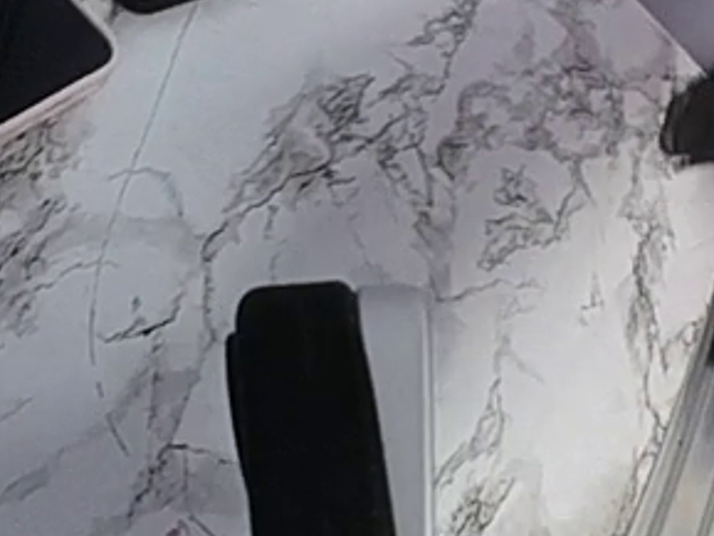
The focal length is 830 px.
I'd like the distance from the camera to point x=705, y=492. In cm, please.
around 36.6 cm
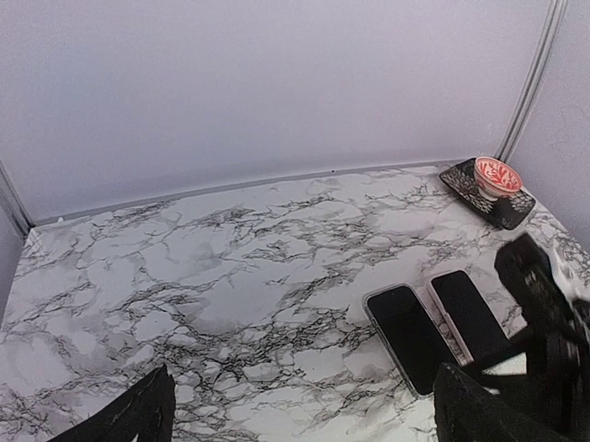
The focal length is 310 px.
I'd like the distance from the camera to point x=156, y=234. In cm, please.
around 45.4 cm
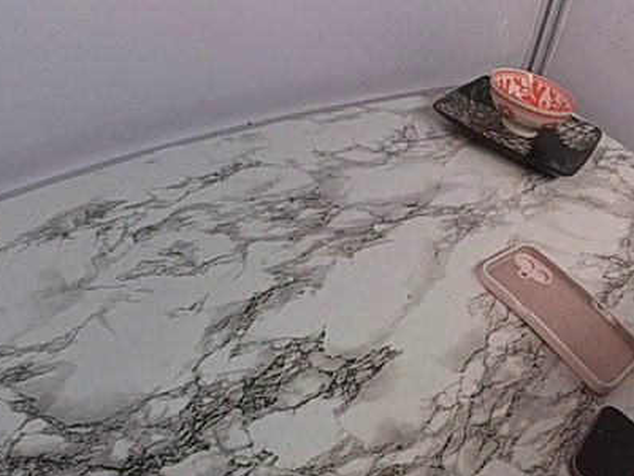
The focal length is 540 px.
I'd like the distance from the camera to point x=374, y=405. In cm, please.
around 33.6 cm
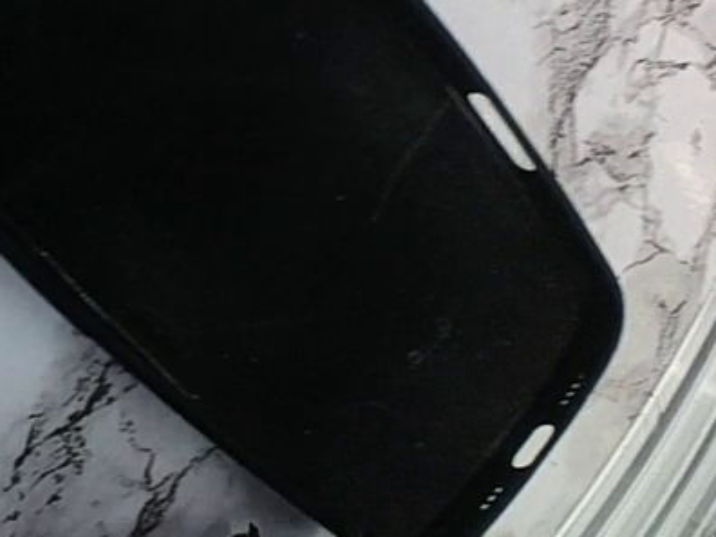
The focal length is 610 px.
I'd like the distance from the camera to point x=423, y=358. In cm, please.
around 11.1 cm
